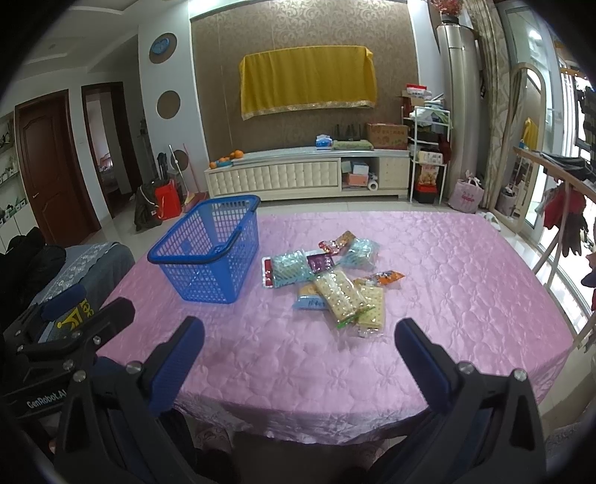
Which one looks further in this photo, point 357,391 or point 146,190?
point 146,190

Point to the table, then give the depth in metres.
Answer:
(466, 268), 0.412 metres

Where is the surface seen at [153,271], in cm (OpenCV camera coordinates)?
(-38.5, 4.7, 51.2)

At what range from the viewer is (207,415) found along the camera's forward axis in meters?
0.265

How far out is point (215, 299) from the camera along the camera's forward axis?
1.314ft

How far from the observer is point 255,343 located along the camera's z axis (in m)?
0.334

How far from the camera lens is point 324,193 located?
1.765 metres

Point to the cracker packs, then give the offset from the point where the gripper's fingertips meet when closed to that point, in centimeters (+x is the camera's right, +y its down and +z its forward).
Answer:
(344,294), offset (7.2, 2.8, 22.7)

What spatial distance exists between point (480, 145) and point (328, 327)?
2.050 meters

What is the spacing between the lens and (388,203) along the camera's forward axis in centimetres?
168.0

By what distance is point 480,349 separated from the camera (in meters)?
0.255

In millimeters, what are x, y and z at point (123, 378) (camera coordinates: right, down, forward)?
(-62, 44, 53)

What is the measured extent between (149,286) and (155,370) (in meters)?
0.509

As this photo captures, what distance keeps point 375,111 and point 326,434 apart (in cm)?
210.5

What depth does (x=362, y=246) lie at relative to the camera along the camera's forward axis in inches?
18.10

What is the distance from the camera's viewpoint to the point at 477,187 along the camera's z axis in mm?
1333

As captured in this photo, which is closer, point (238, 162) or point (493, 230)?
point (493, 230)

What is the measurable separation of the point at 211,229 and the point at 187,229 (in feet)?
0.283

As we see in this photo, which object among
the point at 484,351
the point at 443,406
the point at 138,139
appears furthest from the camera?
the point at 138,139

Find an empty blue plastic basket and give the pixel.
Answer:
[208,251]
